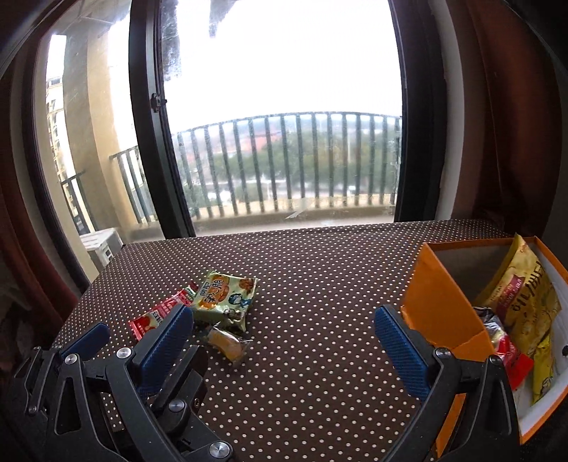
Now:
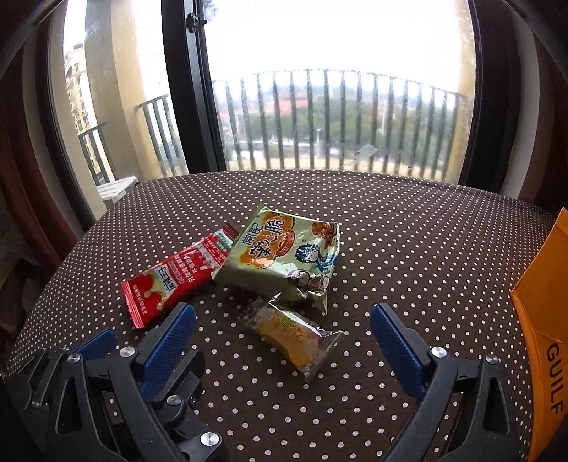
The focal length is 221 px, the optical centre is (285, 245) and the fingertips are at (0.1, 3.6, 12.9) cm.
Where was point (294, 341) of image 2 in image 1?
[225, 345]
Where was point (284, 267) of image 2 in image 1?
[222, 307]
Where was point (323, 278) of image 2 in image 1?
[242, 312]
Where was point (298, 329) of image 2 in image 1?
[228, 339]
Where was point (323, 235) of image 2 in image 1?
[245, 287]
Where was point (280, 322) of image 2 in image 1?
[219, 336]
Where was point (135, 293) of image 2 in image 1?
[139, 328]
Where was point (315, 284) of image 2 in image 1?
[238, 316]
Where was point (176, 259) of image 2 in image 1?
[163, 306]
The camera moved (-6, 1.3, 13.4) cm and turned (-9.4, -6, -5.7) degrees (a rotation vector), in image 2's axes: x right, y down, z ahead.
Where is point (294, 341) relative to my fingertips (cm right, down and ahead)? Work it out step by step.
Match in image 1: (225, 345)
Lens distortion: too large to triangulate
Depth by eye ≈ 13.0 cm
Right of the camera ≈ 0.6 cm
Down from the camera ≈ 6.1 cm
Offset = (right, down, depth) - fingertips = (0.6, 6.1, 13.0) - (0.1, 3.6, 12.9) = (0.5, 2.5, 0.1) cm
Between the fingers? no
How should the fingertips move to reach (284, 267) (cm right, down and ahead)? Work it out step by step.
Match in image 1: (222, 307)
Lens distortion: too large to triangulate
Depth by eye ≈ 16.4 cm
Right of the camera = (x - centre x) × depth / focal length = (284 - 285) × 16.4 / 221 = -0.1 cm
Down from the camera = (y - centre y) × depth / focal length = (267 - 245) × 16.4 / 221 = 1.6 cm
Offset = (right, down, depth) - fingertips = (-0.1, 1.6, 16.4) - (0.1, 3.6, 12.9) = (-0.2, -2.0, 3.5) cm
Between the fingers? no
